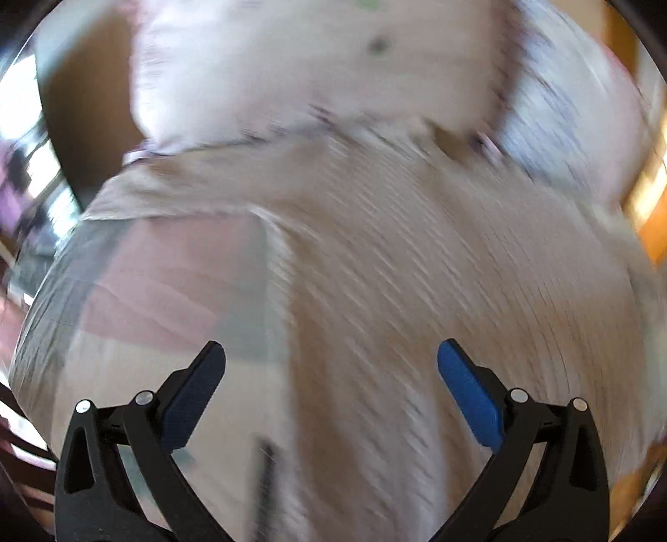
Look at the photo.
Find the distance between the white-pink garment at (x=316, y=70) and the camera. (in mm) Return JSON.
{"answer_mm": 251}
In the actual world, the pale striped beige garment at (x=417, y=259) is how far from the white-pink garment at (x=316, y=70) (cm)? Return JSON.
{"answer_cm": 26.7}
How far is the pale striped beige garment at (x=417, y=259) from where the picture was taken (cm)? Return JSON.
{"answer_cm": 24.8}
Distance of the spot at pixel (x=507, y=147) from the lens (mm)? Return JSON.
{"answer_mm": 350}
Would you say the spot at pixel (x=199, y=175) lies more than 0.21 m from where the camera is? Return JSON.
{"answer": true}
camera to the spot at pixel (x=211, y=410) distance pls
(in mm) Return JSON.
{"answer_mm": 158}
